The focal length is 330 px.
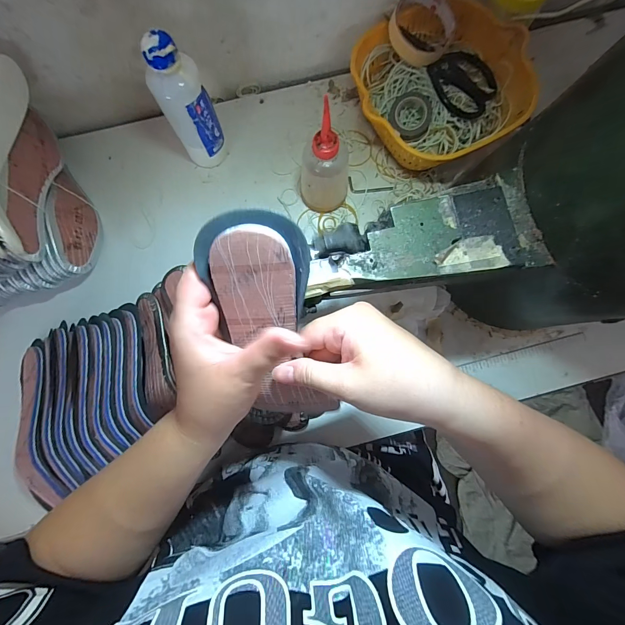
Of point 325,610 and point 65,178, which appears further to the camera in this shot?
point 65,178

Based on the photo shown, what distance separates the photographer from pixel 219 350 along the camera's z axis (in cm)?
21.7

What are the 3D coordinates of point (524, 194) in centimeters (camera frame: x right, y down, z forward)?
(18.1, -10.1, 28.4)

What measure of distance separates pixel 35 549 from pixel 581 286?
48.5cm

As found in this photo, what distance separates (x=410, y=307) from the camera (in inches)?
17.29

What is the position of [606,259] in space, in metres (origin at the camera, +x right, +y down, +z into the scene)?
(0.213, -0.039, 0.244)

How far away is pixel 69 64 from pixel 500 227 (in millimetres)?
504

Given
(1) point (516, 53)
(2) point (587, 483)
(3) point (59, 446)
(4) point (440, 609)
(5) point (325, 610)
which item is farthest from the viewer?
(1) point (516, 53)

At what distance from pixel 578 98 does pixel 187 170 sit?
1.436 feet

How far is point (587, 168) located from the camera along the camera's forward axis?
9.00 inches

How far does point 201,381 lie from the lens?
216 mm

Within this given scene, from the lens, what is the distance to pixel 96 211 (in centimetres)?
44.9

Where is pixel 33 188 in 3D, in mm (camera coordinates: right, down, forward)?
(-315, -140, 361)

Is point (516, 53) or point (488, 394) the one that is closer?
point (488, 394)

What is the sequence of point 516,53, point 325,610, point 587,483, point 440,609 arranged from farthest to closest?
1. point 516,53
2. point 587,483
3. point 325,610
4. point 440,609

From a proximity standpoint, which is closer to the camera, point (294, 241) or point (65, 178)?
point (294, 241)

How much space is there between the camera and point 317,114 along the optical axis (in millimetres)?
480

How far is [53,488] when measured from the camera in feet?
1.207

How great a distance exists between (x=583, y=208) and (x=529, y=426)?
15.9cm

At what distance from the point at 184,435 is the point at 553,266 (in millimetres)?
324

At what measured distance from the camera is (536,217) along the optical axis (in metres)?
0.279

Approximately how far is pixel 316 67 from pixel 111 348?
1.583ft

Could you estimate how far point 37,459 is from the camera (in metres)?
0.373
